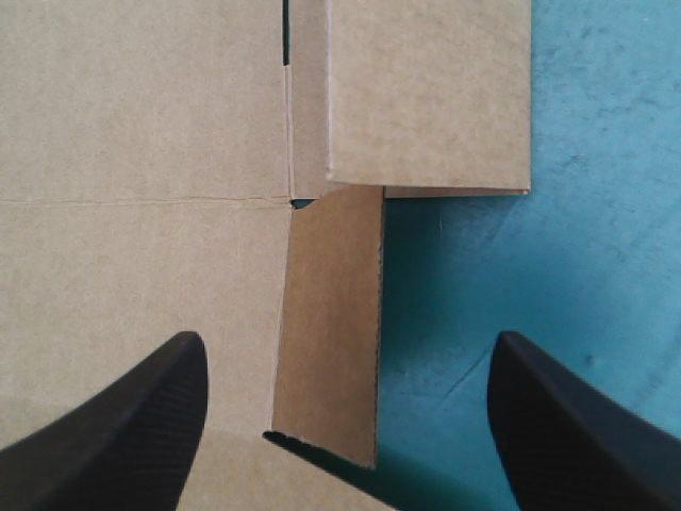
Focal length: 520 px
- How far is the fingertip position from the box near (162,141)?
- 7.2 in
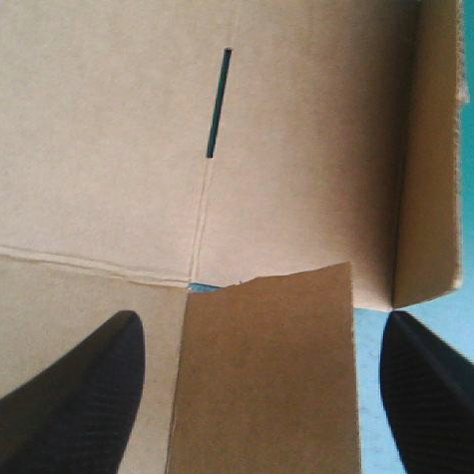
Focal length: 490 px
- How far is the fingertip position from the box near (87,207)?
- 5.1 in
